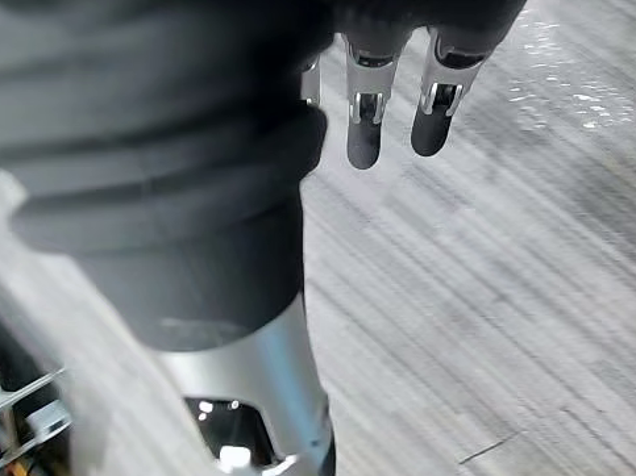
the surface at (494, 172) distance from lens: 0.619m
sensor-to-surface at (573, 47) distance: 0.521m
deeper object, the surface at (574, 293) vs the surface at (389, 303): The surface at (389, 303)
